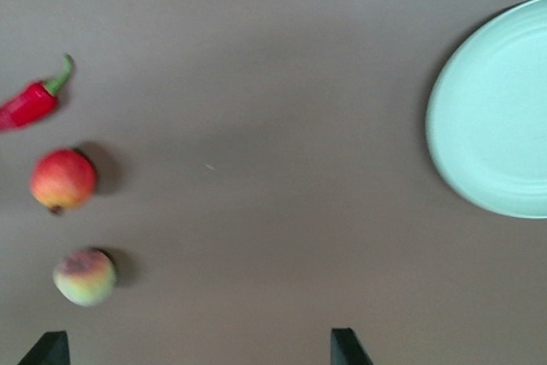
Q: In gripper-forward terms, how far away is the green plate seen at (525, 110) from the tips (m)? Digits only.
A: 0.291
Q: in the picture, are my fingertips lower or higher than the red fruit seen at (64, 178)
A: lower
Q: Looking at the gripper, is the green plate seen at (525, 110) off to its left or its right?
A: right
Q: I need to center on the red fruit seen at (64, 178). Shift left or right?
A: left
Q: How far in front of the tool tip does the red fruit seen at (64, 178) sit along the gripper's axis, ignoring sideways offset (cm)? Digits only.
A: 38.8
